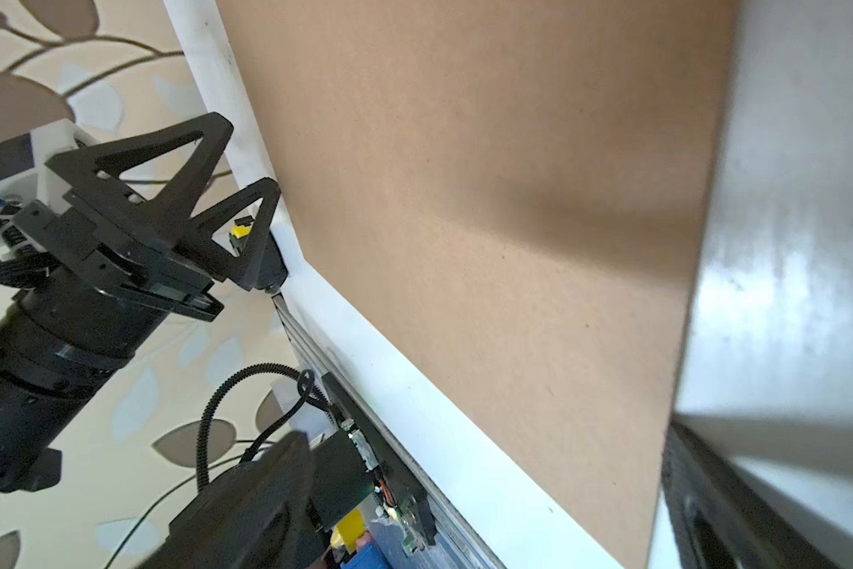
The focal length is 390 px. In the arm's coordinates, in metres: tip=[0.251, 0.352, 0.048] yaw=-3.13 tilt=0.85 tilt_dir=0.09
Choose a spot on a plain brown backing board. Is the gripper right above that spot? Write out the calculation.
Plain brown backing board: pixel (484, 49)
Going straight down, the gripper lands at: (570, 369)
Gap right in the image ≈ -0.033 m
Gap up in the image ≈ 0.079 m
Image right, in the arm's axes = (cos(yaw), sin(yaw)) = (cos(-3.13), sin(-3.13)) = (-1.000, -0.012)
Image up, in the arm's axes = (-sin(yaw), cos(yaw)) = (0.012, -1.000)
Move = gap right * image right + gap up * image up = -0.033 * (-1.000, -0.012) + 0.079 * (0.012, -1.000) = (0.034, -0.079) m
Goal = tip + move = (0.251, 0.352) + (0.034, -0.079) = (0.285, 0.273) m
Length of the move = sqrt(0.034^2 + (-0.079)^2) = 0.086 m
Lined up (within 0.02 m)? 0.086 >= 0.02, so no
